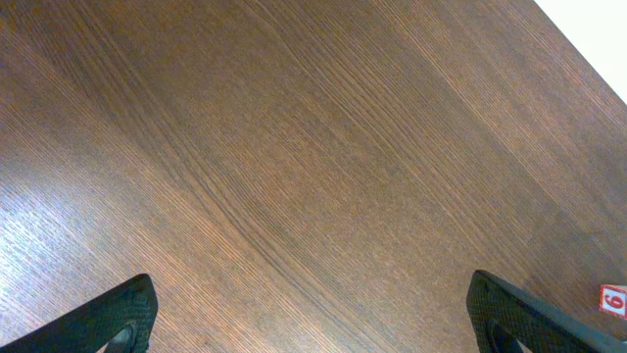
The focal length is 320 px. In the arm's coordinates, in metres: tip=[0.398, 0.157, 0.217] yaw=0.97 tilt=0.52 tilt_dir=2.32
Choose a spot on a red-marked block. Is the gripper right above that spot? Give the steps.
Red-marked block: at (612, 299)
Spot straight below the gripper: (285, 222)
Offset right in the picture ≈ 0.360 m
Offset up in the picture ≈ -0.083 m
Picture right, in the arm's axes = (cos(yaw), sin(yaw)) = (cos(0.97), sin(0.97)) = (0.565, 0.825)
Picture up, in the arm's axes = (-sin(yaw), cos(yaw)) = (-0.825, 0.565)
Move = offset right × picture right + offset up × picture up = 0.360 × (0.565, 0.825) + (-0.083) × (-0.825, 0.565) = (0.272, 0.250) m
Target = tip + move = (0.398, 0.157) + (0.272, 0.250) = (0.670, 0.407) m
Distance to move = √(0.272² + 0.250²) = 0.369 m
Lined up (within 0.02 m)? 0.369 ≥ 0.02, so no
